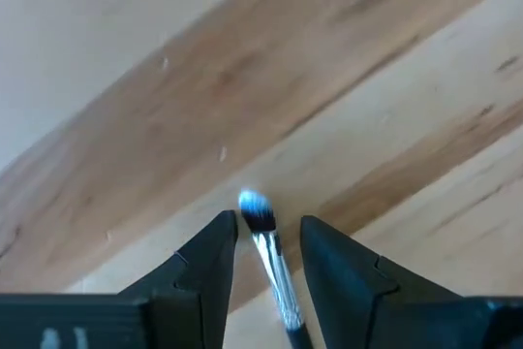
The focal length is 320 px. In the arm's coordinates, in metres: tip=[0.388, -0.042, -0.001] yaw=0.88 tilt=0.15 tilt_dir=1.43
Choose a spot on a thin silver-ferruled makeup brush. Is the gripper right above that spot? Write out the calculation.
Thin silver-ferruled makeup brush: at (255, 205)
Where the gripper would land: (272, 232)
Offset right in the image ≈ -0.007 m
Offset up in the image ≈ 0.013 m
Image right, in the arm's axes = (cos(yaw), sin(yaw)) = (cos(0.88), sin(0.88)) = (0.637, 0.771)
Image up, in the arm's axes = (-sin(yaw), cos(yaw)) = (-0.771, 0.637)
Move = offset right × image right + offset up × image up = -0.007 × (0.637, 0.771) + 0.013 × (-0.771, 0.637) = (-0.014, 0.003) m
Target = tip + move = (0.388, -0.042) + (-0.014, 0.003) = (0.374, -0.039) m
Distance to move = √((-0.014)² + 0.003²) = 0.014 m
Lined up (within 0.02 m)? 0.014 < 0.02, so yes
